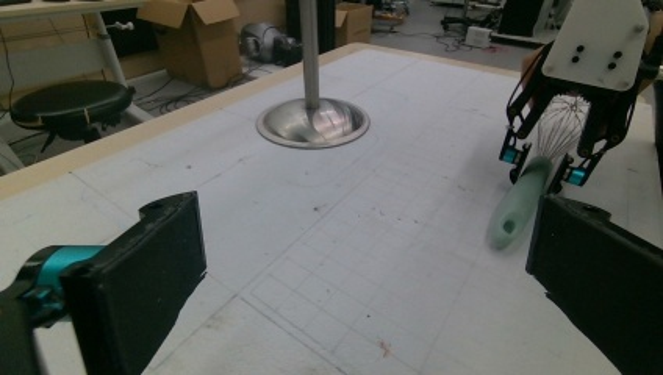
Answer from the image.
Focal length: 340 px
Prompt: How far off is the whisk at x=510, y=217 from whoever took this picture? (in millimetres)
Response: 274 millimetres

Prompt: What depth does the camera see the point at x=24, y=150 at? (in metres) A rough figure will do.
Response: 1.47 metres

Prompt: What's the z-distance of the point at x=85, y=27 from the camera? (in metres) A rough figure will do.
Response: 1.57 metres

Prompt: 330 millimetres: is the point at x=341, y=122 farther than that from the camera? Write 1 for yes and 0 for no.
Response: 1

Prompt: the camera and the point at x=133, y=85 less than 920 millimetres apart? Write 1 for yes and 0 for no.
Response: 0

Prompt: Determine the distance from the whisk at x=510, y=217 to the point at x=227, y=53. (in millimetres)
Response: 2134 millimetres

